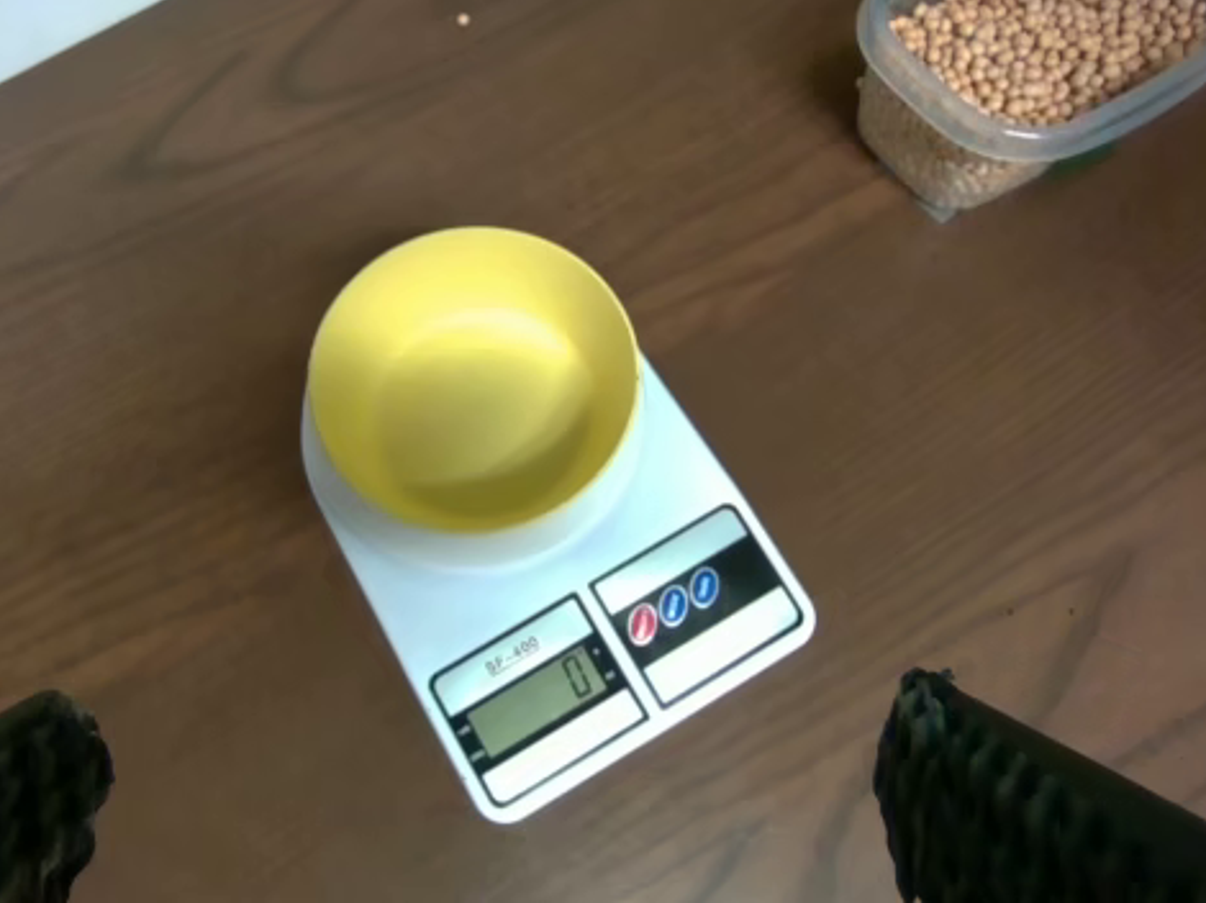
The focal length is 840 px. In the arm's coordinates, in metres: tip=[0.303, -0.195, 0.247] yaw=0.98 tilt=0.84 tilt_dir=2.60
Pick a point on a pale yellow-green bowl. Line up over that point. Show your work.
Pale yellow-green bowl: pixel (475, 352)
Going straight down, the gripper lands at: (524, 767)
Error right in the picture ≈ -0.018 m
Error up in the picture ≈ 0.159 m
Picture right, in the arm's axes = (cos(yaw), sin(yaw)) = (cos(0.98), sin(0.98)) = (0.557, 0.830)
Picture up, in the arm's axes = (-sin(yaw), cos(yaw)) = (-0.830, 0.557)
Move = error right · picture right + error up · picture up = -0.018 · (0.557, 0.830) + 0.159 · (-0.830, 0.557) = (-0.142, 0.074) m
Goal = tip + move = (0.303, -0.195) + (-0.142, 0.074) = (0.161, -0.121) m
Distance to move = √((-0.142)² + 0.074²) = 0.160 m
Lined up before moving (within 0.02 m)? 0.160 ≥ 0.02, so no
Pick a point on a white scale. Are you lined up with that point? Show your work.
White scale: pixel (578, 624)
Going straight down, the gripper lands at: (524, 767)
Error right in the picture ≈ 0.021 m
Error up in the picture ≈ 0.053 m
Picture right, in the arm's axes = (cos(yaw), sin(yaw)) = (cos(0.98), sin(0.98)) = (0.557, 0.830)
Picture up, in the arm's axes = (-sin(yaw), cos(yaw)) = (-0.830, 0.557)
Move = error right · picture right + error up · picture up = 0.021 · (0.557, 0.830) + 0.053 · (-0.830, 0.557) = (-0.032, 0.047) m
Goal = tip + move = (0.303, -0.195) + (-0.032, 0.047) = (0.271, -0.148) m
Distance to move = √((-0.032)² + 0.047²) = 0.057 m
Lined up (within 0.02 m)? 0.057 ≥ 0.02, so no
